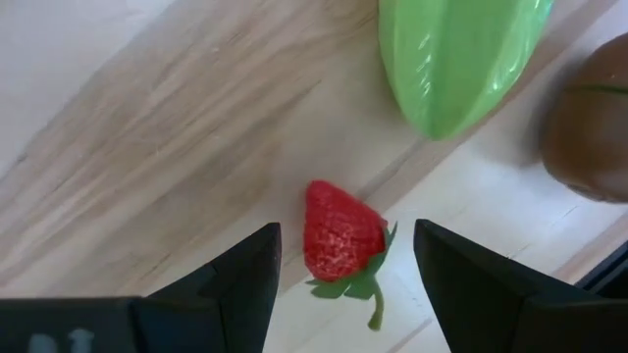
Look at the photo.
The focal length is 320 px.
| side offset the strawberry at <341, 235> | left 0.2 cm |
